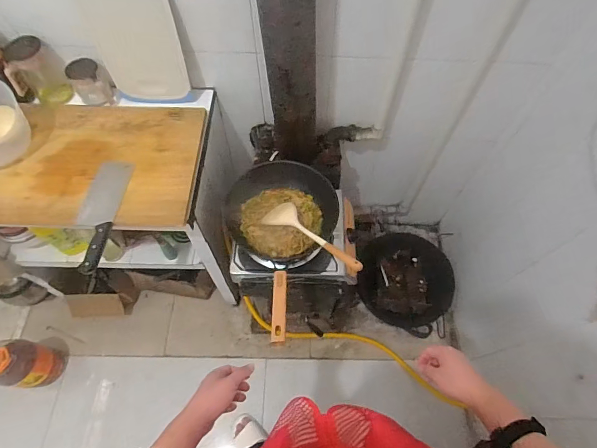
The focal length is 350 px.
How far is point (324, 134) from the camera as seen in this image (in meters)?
1.182

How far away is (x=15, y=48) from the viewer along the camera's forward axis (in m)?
0.994

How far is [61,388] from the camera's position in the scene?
140.4 cm

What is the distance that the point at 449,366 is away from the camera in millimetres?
572

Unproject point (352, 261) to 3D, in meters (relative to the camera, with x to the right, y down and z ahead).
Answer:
(0.128, 0.090, 0.822)

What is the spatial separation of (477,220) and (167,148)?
1210 millimetres

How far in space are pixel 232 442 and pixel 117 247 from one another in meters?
0.829

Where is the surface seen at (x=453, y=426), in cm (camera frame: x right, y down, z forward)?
(60.8, 79.2, 133.1)

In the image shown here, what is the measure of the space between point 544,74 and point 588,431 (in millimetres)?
963

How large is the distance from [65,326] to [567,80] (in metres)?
1.967

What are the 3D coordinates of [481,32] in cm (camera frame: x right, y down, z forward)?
(43.6, -45.3, 84.1)

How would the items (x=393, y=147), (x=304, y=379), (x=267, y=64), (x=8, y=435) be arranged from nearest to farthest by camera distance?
(x=267, y=64), (x=393, y=147), (x=304, y=379), (x=8, y=435)

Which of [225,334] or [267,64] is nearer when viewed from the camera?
[267,64]

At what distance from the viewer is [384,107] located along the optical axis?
3.486ft

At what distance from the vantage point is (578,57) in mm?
906

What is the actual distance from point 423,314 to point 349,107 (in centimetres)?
92.3

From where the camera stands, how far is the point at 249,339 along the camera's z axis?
1.514 meters

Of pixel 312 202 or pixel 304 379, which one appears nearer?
pixel 312 202

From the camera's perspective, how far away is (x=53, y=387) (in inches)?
55.02

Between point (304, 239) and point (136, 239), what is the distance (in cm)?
60.7

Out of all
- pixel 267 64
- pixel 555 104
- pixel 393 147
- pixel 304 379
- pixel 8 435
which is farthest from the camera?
pixel 8 435

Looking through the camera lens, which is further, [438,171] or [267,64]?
[438,171]

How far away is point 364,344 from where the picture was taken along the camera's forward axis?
148.8 centimetres
